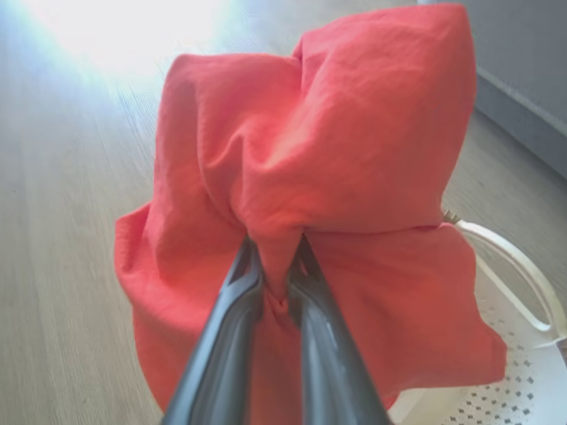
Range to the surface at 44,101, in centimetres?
about 76.1 centimetres
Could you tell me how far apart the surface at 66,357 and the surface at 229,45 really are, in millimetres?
about 752 millimetres
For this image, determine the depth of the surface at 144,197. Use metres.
about 0.549 metres
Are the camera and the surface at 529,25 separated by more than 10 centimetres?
yes
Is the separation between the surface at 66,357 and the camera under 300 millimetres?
no
